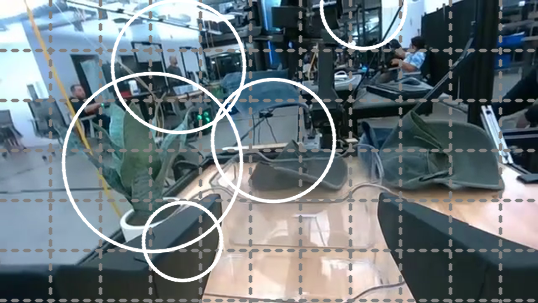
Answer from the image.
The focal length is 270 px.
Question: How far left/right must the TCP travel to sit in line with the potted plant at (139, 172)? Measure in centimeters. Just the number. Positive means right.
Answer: -18.4

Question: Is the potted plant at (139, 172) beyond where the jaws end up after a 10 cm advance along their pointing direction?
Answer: yep

